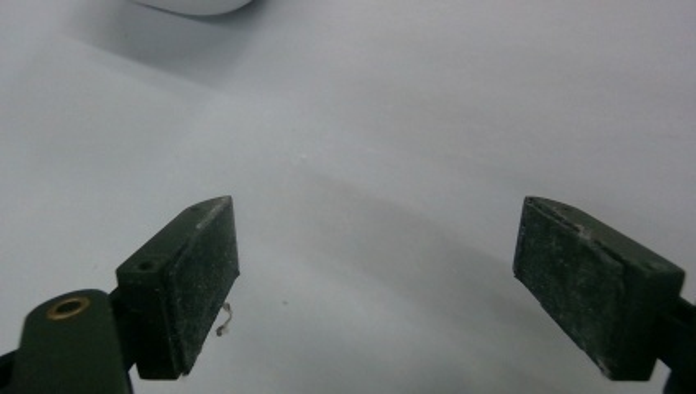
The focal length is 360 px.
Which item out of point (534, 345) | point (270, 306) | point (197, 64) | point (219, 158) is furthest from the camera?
point (197, 64)

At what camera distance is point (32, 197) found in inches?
6.88

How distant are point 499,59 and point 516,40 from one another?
12 mm

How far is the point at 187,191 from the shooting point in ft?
0.51

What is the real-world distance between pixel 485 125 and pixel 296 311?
0.328ft

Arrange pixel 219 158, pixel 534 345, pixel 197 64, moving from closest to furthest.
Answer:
pixel 534 345, pixel 219 158, pixel 197 64

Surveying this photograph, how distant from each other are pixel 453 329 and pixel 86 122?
0.663ft

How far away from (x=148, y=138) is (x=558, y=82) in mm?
182

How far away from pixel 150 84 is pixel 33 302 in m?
0.11

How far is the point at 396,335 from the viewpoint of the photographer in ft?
0.39

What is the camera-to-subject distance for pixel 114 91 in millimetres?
189

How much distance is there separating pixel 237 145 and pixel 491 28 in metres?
0.12

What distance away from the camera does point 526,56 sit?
0.475ft

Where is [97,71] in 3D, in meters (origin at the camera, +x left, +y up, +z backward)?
(0.139, 0.070, -0.198)

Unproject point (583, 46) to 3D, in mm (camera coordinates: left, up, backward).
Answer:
(-94, 60, -141)

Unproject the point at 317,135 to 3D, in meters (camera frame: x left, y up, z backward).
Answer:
(0.013, 0.026, -0.152)

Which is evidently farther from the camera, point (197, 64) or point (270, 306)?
point (197, 64)

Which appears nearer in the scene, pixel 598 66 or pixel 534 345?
pixel 534 345

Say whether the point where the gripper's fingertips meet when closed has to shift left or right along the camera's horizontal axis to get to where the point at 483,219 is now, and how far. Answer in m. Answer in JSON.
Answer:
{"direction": "right", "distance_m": 0.039}

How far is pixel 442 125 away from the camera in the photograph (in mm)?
142

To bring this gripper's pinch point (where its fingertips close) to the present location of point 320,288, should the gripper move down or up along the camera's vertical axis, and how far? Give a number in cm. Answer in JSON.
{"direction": "down", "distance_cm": 2.7}

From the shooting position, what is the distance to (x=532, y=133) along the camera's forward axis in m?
0.13

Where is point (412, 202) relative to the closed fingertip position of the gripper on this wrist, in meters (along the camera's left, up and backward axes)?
(-0.016, 0.004, -0.021)

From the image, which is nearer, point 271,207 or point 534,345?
point 534,345

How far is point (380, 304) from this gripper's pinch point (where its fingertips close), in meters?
0.03

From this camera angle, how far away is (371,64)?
159 millimetres

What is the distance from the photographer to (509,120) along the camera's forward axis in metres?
0.14
